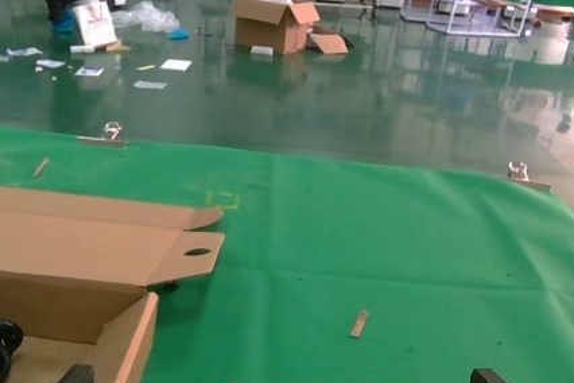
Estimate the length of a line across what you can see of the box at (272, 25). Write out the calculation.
Actual size ≈ 53.5 cm
Opposite edges: (236, 22), (306, 29)
Size in the image = √((306 - 236)² + (29 - 22)²) = 70 px
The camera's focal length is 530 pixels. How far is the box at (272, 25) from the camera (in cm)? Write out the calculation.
Depth = focal length · actual size / size in the image = 530 · 53.5 / 70 = 405.1 cm
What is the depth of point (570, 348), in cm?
43.8
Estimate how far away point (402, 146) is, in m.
2.634
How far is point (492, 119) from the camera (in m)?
2.995
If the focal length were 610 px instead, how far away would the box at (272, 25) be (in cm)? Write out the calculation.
Depth = focal length · actual size / size in the image = 610 · 53.5 / 70 = 466.2 cm
